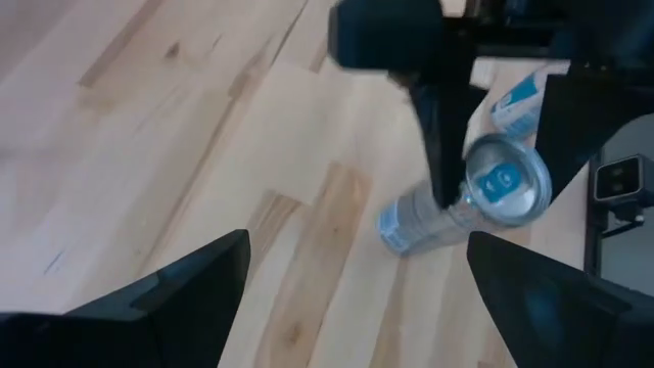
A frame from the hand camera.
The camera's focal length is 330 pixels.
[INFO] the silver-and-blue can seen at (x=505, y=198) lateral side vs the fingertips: Right
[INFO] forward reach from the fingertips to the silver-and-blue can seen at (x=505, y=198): 6.2 cm
